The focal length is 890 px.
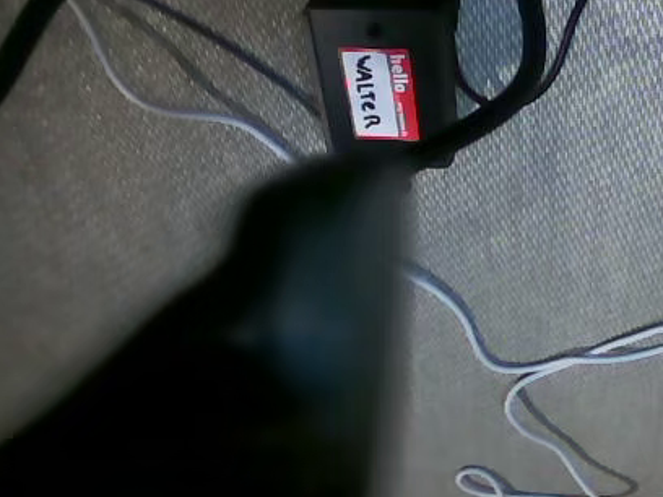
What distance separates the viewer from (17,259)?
96.7cm

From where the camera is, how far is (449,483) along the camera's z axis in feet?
3.53

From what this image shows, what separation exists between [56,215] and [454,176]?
1.266 ft

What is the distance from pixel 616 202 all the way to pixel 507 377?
26.2 cm

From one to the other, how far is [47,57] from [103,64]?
0.148ft

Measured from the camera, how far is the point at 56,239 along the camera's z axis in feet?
3.09

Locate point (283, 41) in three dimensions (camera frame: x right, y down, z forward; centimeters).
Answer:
(-3.3, -16.4, 74.9)

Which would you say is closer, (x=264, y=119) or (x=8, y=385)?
(x=264, y=119)

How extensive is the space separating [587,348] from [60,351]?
0.57m

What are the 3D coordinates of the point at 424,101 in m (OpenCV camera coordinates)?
(0.070, -0.107, 0.657)

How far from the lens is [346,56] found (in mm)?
639

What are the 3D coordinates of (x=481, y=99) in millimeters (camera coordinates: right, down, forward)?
(123, -121, 722)

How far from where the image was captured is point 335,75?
2.138 ft

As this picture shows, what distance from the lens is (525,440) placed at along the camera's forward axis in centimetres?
100.0

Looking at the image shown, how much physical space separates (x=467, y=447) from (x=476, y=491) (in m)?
0.09

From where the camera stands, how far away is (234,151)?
32.73 inches

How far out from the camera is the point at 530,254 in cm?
81.9

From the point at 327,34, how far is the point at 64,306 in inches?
19.67

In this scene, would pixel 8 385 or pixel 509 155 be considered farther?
pixel 8 385

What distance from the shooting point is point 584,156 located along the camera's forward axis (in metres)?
0.74
